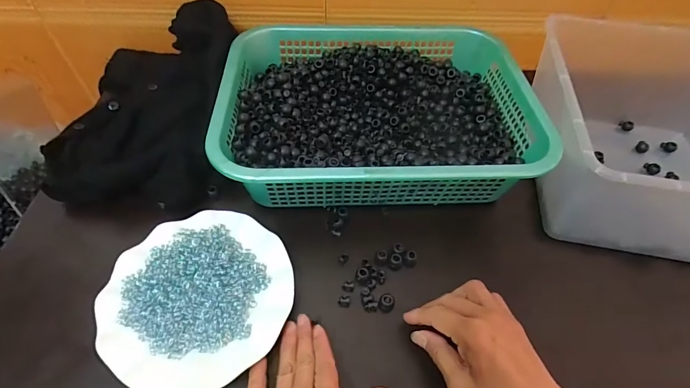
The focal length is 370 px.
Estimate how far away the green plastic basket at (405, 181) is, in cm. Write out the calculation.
Opposite edges: (206, 136), (560, 136)
Actual size ≈ 47.8 cm
Apparent size = 560 - 206 = 354 px
Depth = focal length × actual size / apparent size = 370 × 47.8 / 354 = 50.0 cm
